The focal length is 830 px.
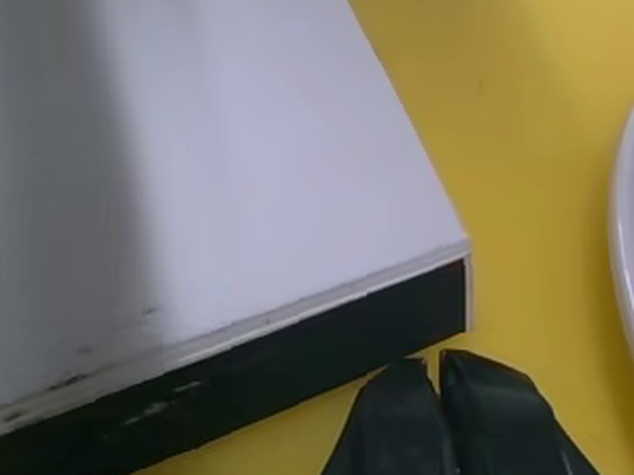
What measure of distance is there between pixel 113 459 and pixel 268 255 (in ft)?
0.09

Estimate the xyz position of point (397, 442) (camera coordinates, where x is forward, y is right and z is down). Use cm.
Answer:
(7.5, 0.7, 1.9)

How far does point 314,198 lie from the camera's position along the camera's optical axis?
0.327 feet

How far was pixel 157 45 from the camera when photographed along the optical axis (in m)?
0.11

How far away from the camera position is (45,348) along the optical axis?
84mm

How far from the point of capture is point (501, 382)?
8.7 centimetres

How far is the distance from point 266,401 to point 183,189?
1.03 inches

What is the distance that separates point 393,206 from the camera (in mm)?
102

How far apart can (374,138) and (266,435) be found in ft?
0.13

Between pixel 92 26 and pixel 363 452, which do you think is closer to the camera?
pixel 363 452

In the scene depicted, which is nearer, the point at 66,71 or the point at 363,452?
the point at 363,452

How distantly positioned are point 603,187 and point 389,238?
0.148 feet

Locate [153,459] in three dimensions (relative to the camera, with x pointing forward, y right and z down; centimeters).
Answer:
(9.1, -1.8, 2.4)

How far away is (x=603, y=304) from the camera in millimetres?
115

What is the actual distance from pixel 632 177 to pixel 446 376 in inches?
1.85

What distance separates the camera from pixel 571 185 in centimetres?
12.5

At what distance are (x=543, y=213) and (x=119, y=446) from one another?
6.8 centimetres

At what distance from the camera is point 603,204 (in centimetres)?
12.5

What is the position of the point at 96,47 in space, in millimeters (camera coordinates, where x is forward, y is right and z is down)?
(104, -27, -23)

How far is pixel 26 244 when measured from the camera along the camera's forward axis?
89mm
